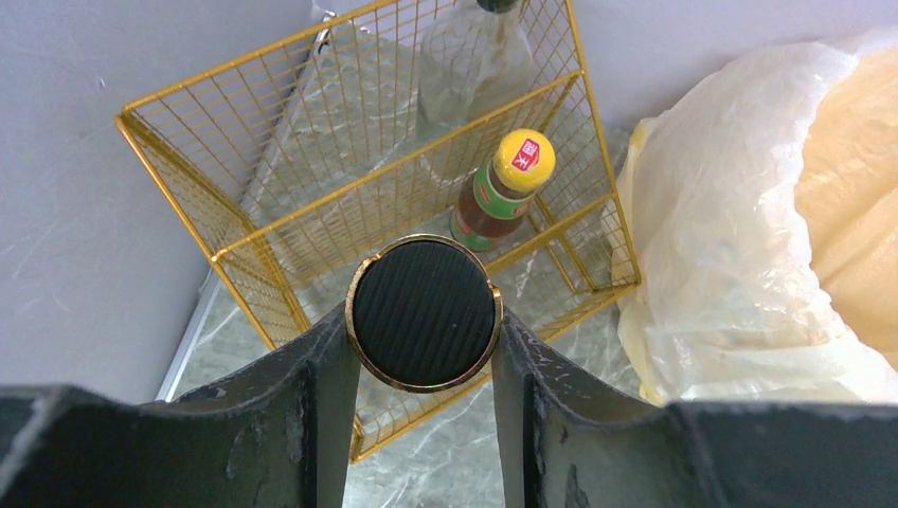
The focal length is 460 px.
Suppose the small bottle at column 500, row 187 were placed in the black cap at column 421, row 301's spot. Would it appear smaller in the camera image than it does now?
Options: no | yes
no
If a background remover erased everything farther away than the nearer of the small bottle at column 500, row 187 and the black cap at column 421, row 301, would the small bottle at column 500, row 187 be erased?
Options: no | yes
yes
